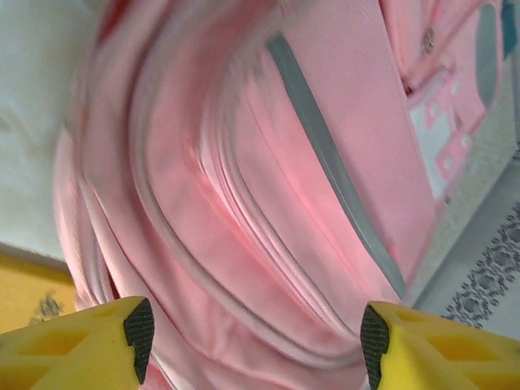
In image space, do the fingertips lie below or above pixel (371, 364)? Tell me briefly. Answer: The fingertips appear above pixel (371, 364) in the 2D image.
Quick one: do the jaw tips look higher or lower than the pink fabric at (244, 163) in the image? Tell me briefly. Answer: The jaw tips are lower in the image.
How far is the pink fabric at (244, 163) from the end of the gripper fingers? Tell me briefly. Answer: Something like 0.082 m.
